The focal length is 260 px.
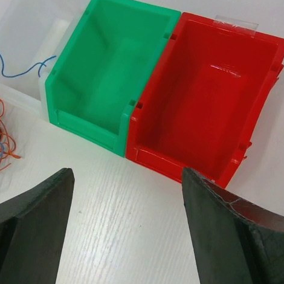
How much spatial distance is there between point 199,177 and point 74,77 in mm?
276

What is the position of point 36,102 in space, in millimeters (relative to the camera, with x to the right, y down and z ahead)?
(-146, -55, 353)

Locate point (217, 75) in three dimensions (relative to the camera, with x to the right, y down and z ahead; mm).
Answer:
(102, -89, 357)

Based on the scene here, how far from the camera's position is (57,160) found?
1.227 ft

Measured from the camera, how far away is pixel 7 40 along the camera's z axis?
1.222ft

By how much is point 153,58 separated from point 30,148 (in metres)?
0.228

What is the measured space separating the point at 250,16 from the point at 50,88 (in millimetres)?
293

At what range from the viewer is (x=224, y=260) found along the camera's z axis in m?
0.084

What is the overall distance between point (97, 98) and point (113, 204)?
0.155 meters

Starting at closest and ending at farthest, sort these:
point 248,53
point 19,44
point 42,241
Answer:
1. point 42,241
2. point 248,53
3. point 19,44

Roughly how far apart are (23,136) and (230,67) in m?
0.315

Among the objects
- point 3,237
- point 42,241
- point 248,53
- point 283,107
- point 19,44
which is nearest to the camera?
point 3,237

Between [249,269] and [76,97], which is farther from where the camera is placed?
[76,97]

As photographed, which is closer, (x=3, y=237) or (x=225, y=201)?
(x=3, y=237)

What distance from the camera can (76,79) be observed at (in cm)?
35.5

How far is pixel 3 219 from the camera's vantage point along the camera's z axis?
0.074m

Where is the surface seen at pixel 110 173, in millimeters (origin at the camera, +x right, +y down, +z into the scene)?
(-43, 43, 355)

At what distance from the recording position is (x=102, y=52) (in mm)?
386

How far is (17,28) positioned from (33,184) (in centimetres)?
23.4

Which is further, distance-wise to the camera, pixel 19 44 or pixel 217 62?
pixel 19 44

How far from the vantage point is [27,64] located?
1.392ft

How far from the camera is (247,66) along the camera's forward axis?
1.069 ft

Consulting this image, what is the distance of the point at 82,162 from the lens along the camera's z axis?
0.366 metres
